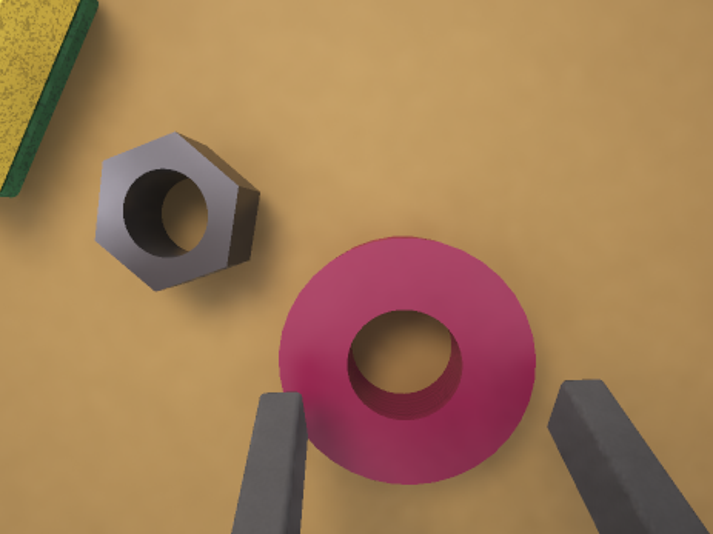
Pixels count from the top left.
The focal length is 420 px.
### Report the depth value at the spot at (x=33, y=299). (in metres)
0.141 m

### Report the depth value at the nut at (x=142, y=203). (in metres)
0.123 m

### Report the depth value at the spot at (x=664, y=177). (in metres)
0.124 m

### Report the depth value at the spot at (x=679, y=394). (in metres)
0.130 m

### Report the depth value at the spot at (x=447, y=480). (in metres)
0.138 m

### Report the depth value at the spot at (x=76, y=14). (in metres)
0.124 m

